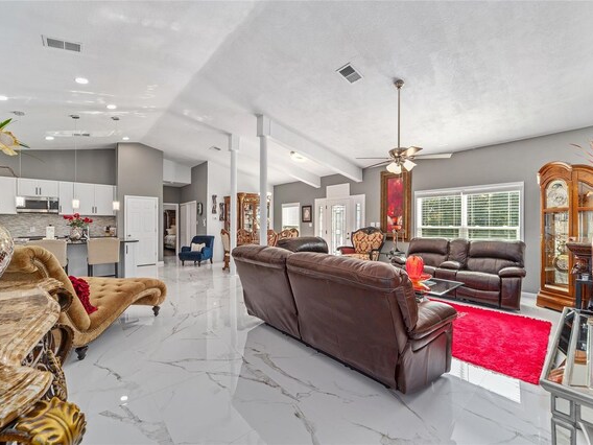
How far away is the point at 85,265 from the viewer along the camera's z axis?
19.2ft

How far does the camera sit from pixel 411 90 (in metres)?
4.00

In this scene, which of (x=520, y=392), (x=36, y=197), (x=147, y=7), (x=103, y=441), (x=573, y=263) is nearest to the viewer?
(x=103, y=441)

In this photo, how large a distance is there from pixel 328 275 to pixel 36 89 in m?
4.80

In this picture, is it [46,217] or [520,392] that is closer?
[520,392]

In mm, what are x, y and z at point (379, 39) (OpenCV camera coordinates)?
(906, -1997, 3194)

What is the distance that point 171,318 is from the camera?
369cm

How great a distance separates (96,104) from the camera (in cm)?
490

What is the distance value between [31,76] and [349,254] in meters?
6.13

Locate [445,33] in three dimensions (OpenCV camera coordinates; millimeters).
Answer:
(1522, -1926, 2992)

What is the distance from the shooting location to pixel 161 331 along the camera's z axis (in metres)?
3.24

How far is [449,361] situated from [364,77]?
342cm

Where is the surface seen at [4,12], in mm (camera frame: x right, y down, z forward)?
(-2525, -1821, 2549)

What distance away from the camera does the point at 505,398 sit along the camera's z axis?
6.65 ft

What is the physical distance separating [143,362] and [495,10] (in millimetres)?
4421

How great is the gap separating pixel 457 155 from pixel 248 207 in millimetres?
5679

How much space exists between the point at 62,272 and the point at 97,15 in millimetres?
2413

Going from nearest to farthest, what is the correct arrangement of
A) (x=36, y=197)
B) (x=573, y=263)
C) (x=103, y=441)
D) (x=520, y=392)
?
(x=103, y=441) < (x=520, y=392) < (x=573, y=263) < (x=36, y=197)

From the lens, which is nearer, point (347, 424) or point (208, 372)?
point (347, 424)

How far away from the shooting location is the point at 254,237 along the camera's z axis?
873 centimetres

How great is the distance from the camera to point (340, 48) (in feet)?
11.2

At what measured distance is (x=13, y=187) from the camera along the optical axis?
6.25 meters
